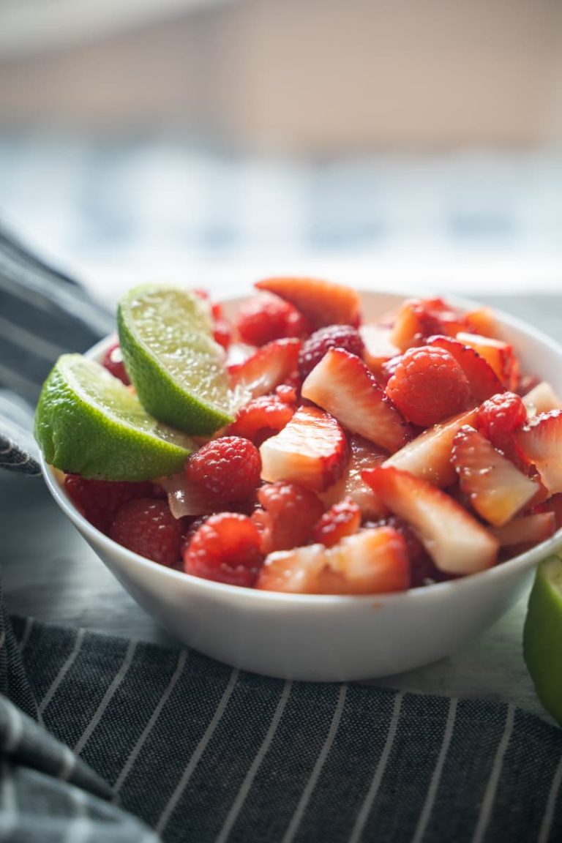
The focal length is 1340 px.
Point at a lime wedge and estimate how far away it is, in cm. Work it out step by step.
Position in the image: (102, 426)
Opposite edges: (41, 391), (178, 470)
Apparent size = sqrt((178 - 41)**2 + (470 - 391)**2) = 158 px
Physical size ~ 4.5 cm
Depth = focal length * physical size / apparent size = 1340 * 4.5 / 158 = 38.2 cm
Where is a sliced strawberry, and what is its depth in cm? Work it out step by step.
Position in the image: (341, 566)
Opposite edges: (259, 576), (407, 559)
Apparent size = sqrt((407 - 259)**2 + (576 - 559)**2) = 149 px
Physical size ~ 3.8 cm
Depth = focal length * physical size / apparent size = 1340 * 3.8 / 149 = 34.2 cm
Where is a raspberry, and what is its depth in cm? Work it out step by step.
Position in the image: (105, 497)
Opposite edges: (71, 498), (161, 494)
Apparent size = sqrt((161 - 71)**2 + (498 - 494)**2) = 90 px
Physical size ~ 2.6 cm
Depth = focal length * physical size / apparent size = 1340 * 2.6 / 90 = 38.7 cm
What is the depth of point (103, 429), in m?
0.374
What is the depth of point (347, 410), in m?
0.385
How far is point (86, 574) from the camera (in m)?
0.431
